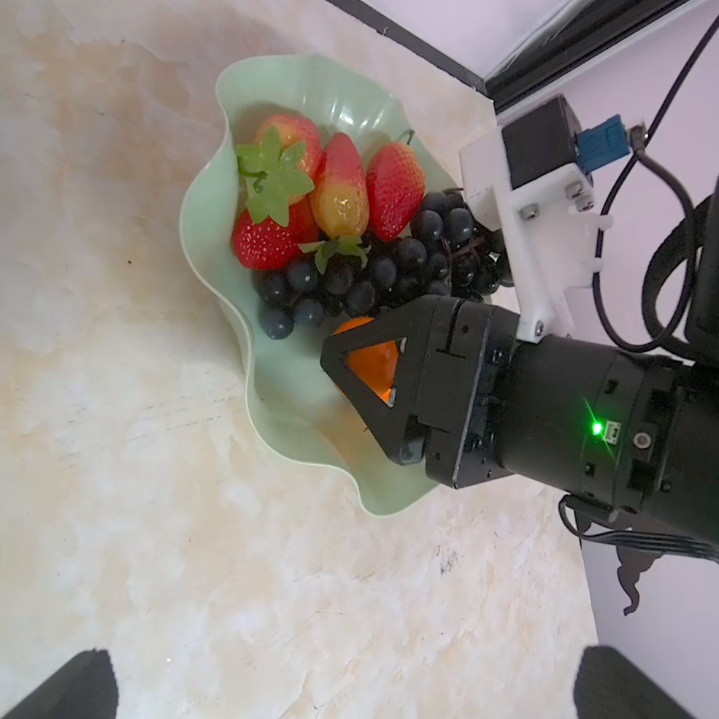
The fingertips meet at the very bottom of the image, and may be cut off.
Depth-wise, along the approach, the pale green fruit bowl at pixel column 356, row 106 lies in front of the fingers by 26.0 cm.
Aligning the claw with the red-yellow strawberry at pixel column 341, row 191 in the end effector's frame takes 0.3 cm to the right and 6.4 cm up.
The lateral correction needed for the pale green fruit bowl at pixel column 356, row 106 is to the right.
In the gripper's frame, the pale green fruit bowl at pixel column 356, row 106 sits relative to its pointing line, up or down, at 10.2 cm up.
